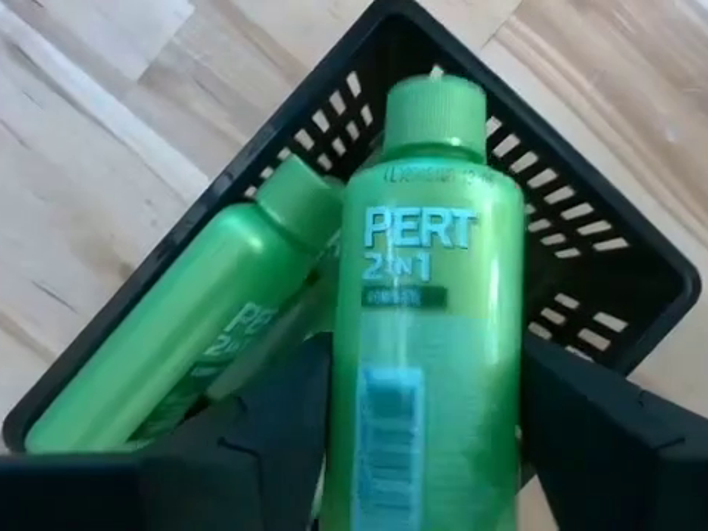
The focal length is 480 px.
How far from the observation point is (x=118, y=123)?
0.17 meters

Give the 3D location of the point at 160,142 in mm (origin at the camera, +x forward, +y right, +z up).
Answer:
(175, -69, 44)

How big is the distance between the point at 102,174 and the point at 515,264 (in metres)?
0.15

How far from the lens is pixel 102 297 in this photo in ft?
0.59

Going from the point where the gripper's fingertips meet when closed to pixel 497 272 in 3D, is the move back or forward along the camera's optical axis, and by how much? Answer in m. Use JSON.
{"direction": "back", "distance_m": 0.024}

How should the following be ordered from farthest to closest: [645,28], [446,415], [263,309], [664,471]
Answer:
[645,28], [263,309], [446,415], [664,471]

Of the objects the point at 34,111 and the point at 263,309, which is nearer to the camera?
the point at 263,309

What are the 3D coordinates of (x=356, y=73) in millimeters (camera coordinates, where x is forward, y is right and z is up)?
(120, 1, 48)

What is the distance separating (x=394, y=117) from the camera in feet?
0.32

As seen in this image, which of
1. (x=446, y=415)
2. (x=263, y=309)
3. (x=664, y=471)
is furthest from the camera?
(x=263, y=309)

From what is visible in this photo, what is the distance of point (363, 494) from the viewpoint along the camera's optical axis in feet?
0.26

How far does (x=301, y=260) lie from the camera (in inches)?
4.55

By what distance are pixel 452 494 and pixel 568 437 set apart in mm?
21

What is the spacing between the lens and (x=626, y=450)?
0.198 ft

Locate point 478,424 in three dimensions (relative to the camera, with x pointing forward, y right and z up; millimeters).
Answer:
(80, 21, -27)

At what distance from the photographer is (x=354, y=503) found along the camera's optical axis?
0.08 m

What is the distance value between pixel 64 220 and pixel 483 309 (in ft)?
0.53

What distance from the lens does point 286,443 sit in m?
0.07

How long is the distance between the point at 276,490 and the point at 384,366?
27mm

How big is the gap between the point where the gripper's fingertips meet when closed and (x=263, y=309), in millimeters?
40

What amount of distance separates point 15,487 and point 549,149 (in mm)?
118

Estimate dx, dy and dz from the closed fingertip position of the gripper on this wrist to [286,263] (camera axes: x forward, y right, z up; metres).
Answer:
(0.005, -0.033, 0.019)

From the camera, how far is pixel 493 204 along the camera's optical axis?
8.5cm

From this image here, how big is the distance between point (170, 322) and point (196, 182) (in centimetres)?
7.7

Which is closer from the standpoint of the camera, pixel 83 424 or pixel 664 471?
pixel 664 471

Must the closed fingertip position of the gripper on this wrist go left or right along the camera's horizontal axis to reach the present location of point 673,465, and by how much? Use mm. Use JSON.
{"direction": "right", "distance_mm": 19}

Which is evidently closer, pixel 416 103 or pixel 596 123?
pixel 416 103
